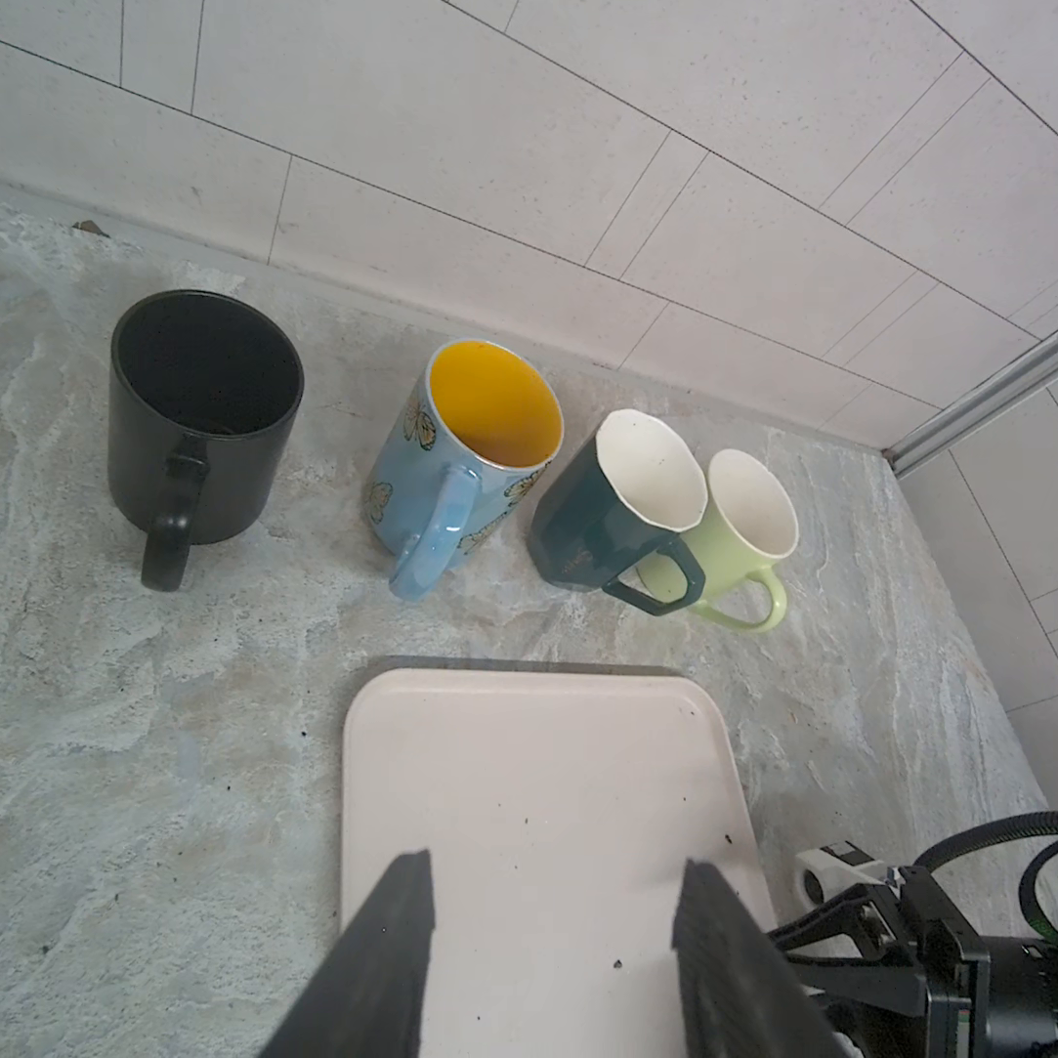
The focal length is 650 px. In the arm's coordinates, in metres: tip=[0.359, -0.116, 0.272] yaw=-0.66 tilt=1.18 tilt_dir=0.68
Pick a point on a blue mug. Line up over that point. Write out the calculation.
Blue mug: pixel (459, 454)
Where the gripper would land: (237, 997)
Offset right in the picture ≈ 0.031 m
Offset up in the picture ≈ 0.206 m
Picture right, in the arm's axes = (cos(yaw), sin(yaw)) = (cos(-0.66), sin(-0.66)) = (0.790, -0.613)
Picture up, in the arm's axes = (-sin(yaw), cos(yaw)) = (0.613, 0.790)
Move = offset right · picture right + offset up · picture up = 0.031 · (0.790, -0.613) + 0.206 · (0.613, 0.790) = (0.151, 0.144) m
Goal = tip + move = (0.359, -0.116) + (0.151, 0.144) = (0.510, 0.028) m
Length of the move = √(0.151² + 0.144²) = 0.209 m
Lined up to begin with (within 0.02 m)? 0.209 ≥ 0.02, so no
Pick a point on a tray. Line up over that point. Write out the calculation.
Tray: pixel (537, 777)
Where the gripper would land: (237, 997)
Offset right in the picture ≈ 0.140 m
Offset up in the picture ≈ 0.104 m
Picture right, in the arm's axes = (cos(yaw), sin(yaw)) = (cos(-0.66), sin(-0.66)) = (0.790, -0.613)
Picture up, in the arm's axes = (-sin(yaw), cos(yaw)) = (0.613, 0.790)
Move = offset right · picture right + offset up · picture up = 0.140 · (0.790, -0.613) + 0.104 · (0.613, 0.790) = (0.174, -0.004) m
Goal = tip + move = (0.359, -0.116) + (0.174, -0.004) = (0.533, -0.120) m
Length of the move = √(0.174² + (-0.004)²) = 0.174 m
Lined up to begin with (within 0.02 m)? 0.174 ≥ 0.02, so no
